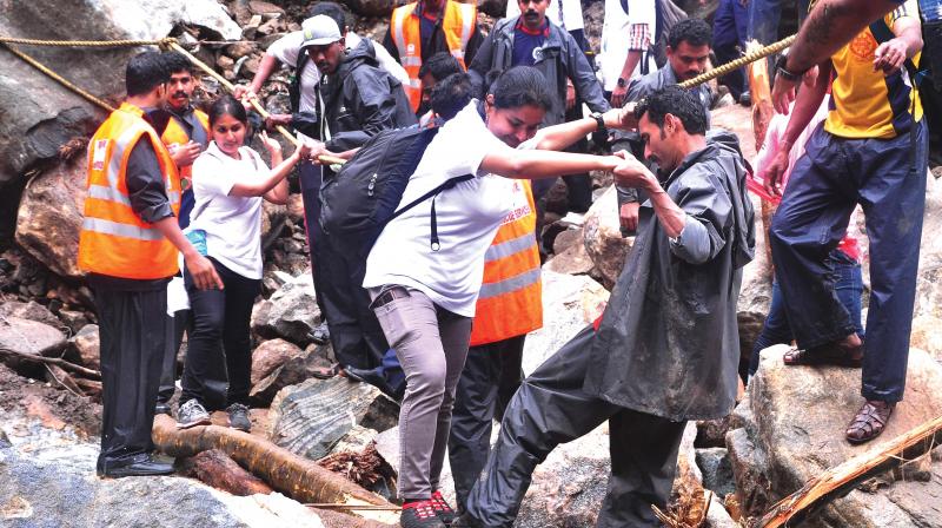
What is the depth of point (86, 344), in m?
8.28
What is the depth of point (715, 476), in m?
6.03
